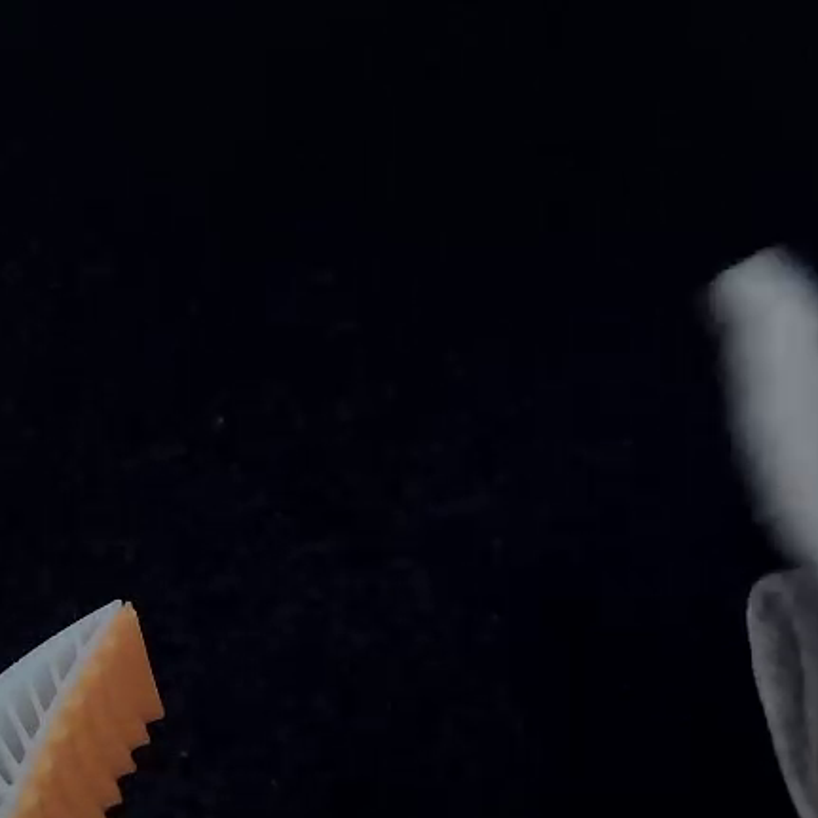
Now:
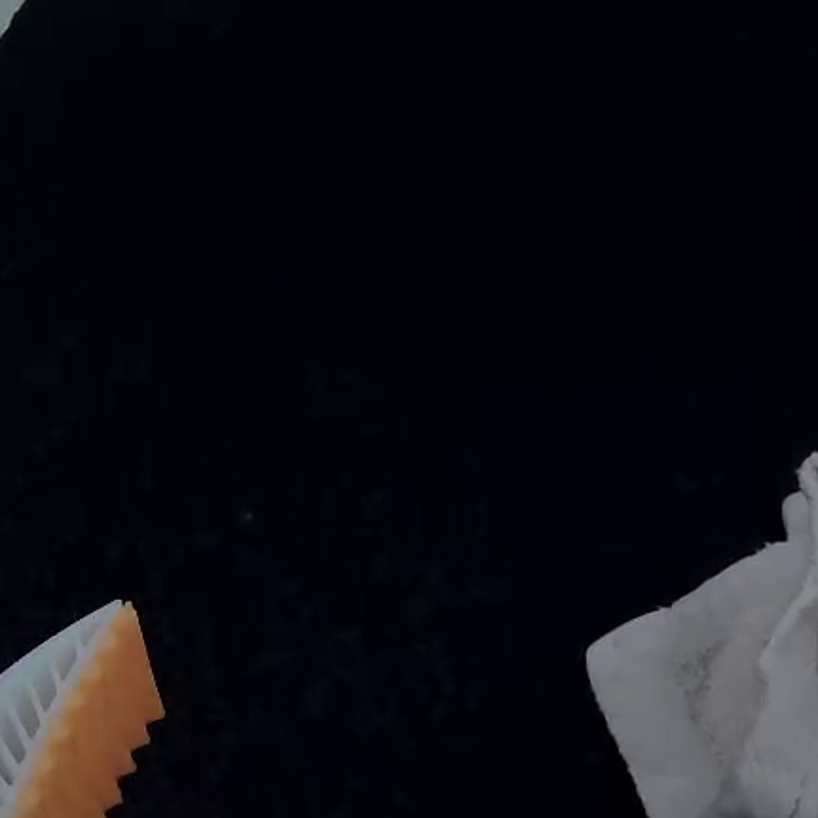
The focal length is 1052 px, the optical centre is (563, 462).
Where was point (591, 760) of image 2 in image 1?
[583, 686]
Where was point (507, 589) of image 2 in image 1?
[493, 499]
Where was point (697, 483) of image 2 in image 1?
[696, 389]
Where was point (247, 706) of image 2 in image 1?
[212, 628]
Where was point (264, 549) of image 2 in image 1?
[232, 458]
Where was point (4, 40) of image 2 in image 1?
out of view
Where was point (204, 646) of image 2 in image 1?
[166, 563]
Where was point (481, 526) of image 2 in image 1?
[465, 432]
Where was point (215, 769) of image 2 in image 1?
[177, 698]
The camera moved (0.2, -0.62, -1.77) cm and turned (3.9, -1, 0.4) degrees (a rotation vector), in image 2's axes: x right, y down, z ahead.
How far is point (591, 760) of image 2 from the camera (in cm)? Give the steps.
Same point in image 1: (583, 686)
Lens distortion: too large to triangulate
Depth ≈ 22.4 cm
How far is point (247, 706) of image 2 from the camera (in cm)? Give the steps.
Same point in image 1: (212, 628)
Lens distortion: too large to triangulate
Depth ≈ 21.9 cm
